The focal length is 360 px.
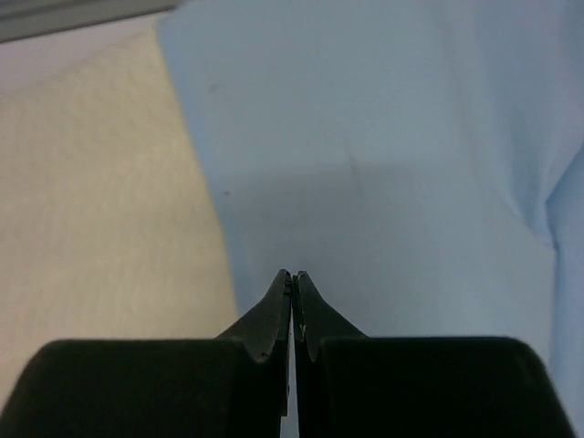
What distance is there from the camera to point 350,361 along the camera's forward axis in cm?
3.3

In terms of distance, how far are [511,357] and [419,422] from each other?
1.1cm

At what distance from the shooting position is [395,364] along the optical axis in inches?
1.27

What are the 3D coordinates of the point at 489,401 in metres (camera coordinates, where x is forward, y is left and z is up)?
(0.030, -0.017, -0.015)

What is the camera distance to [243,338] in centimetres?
8.0

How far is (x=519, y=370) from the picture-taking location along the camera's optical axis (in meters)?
0.03

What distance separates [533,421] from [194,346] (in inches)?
1.18

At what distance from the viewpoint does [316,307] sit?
10.0 centimetres

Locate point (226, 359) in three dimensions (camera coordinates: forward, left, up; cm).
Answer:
(3.4, 0.7, -1.3)

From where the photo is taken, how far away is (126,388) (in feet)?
0.10

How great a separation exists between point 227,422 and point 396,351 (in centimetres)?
1.7

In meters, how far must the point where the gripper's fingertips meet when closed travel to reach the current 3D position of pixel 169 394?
0.12

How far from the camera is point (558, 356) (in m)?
0.24

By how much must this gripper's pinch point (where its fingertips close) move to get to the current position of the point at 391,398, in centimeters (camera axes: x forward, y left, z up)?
(-11.8, -1.0, 0.8)

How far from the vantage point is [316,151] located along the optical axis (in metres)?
0.26

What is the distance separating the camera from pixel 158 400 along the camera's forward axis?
3.0cm

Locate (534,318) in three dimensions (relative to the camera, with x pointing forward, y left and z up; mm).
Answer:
(239, -161, -66)

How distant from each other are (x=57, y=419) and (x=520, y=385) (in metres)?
0.04
